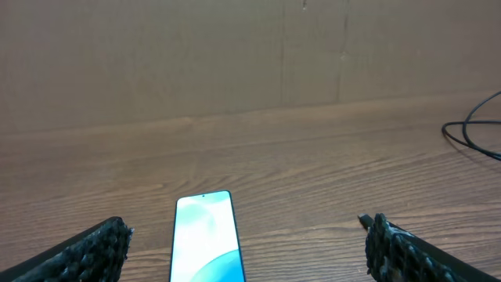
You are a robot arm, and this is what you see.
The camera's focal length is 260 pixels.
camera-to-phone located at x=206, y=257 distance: 27.0 cm.
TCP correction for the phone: 4.7 cm left, then 15.8 cm down.
